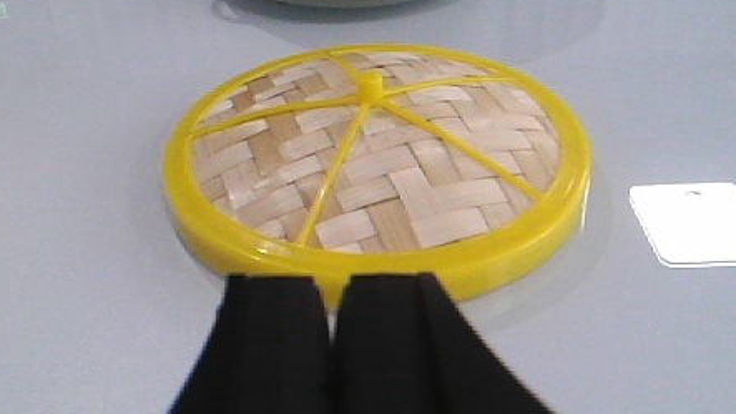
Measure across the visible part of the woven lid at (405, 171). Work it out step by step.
True size ≈ 20.7 cm
Edge pixels: (167, 183), (588, 162)
Apparent size = sqrt((588 - 167)^2 + (183 - 162)^2) = 422 px
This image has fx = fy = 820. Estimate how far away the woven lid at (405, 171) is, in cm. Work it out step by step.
Distance = focal length * true size / apparent size = 820 * 20.7 / 422 = 40.2 cm
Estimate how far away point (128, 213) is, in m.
0.41
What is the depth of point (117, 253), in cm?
38.7
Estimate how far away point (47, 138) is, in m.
0.48
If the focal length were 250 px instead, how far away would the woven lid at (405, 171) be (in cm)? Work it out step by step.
Distance = focal length * true size / apparent size = 250 * 20.7 / 422 = 12.3 cm
